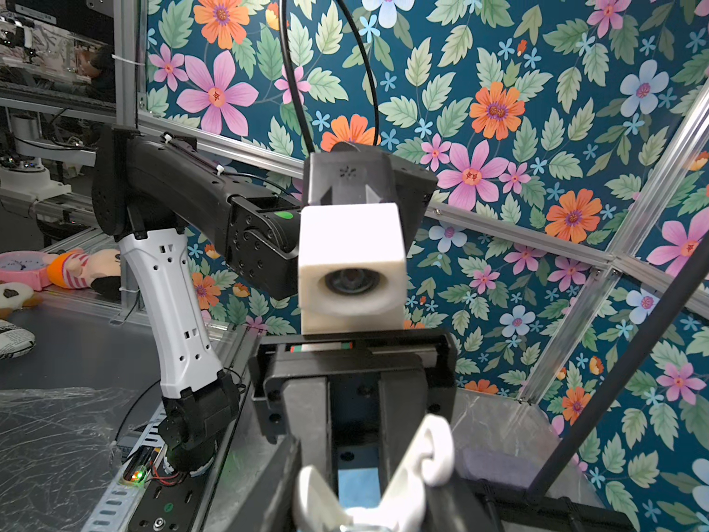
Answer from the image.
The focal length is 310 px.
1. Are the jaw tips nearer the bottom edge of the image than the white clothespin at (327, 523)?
no
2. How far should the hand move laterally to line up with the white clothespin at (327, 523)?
0.6 cm left
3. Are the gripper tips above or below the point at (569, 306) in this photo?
below
